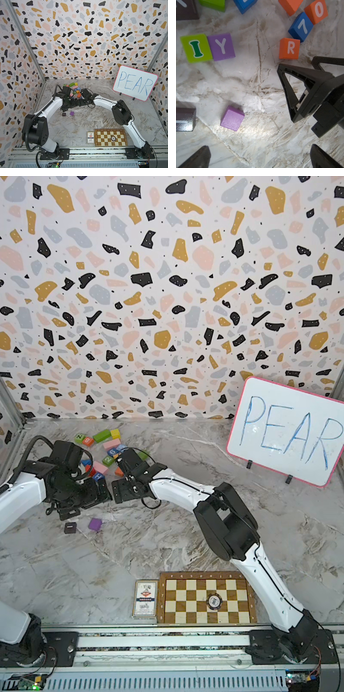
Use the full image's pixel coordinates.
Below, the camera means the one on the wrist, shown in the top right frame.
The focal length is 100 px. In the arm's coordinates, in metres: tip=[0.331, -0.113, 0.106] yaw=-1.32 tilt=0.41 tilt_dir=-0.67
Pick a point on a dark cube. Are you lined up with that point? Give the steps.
Dark cube: at (181, 119)
Spot straight below the gripper: (244, 114)
Error right in the image ~ -0.087 m
Error up in the image ~ 0.006 m (measured in the arm's xy plane; from this camera angle, the point appears below the landing spot)
Image right, in the arm's axes = (cos(yaw), sin(yaw)) = (cos(-1.32), sin(-1.32)) = (0.248, -0.969)
Image up, in the arm's axes = (-sin(yaw), cos(yaw)) = (0.969, 0.248)
Move = error right * image right + error up * image up = -0.087 * (0.248, -0.969) + 0.006 * (0.969, 0.248) = (-0.016, 0.086) m
Target = tip + move = (0.331, -0.113) + (-0.016, 0.086) = (0.315, -0.027) m
Length of the move = sqrt((-0.016)**2 + 0.086**2) = 0.087 m
Lined up (within 0.02 m)? 0.087 >= 0.02, so no
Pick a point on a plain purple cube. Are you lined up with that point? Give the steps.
Plain purple cube: at (232, 118)
Spot straight below the gripper: (244, 114)
Error right in the image ~ -0.019 m
Error up in the image ~ -0.002 m
Image right, in the arm's axes = (cos(yaw), sin(yaw)) = (cos(-1.32), sin(-1.32)) = (0.248, -0.969)
Image up, in the arm's axes = (-sin(yaw), cos(yaw)) = (0.969, 0.248)
Move = error right * image right + error up * image up = -0.019 * (0.248, -0.969) + (-0.002) * (0.969, 0.248) = (-0.007, 0.018) m
Target = tip + move = (0.331, -0.113) + (-0.007, 0.018) = (0.324, -0.095) m
Length of the move = sqrt((-0.007)**2 + 0.018**2) = 0.019 m
Lined up (within 0.02 m)? 0.019 < 0.02, so yes
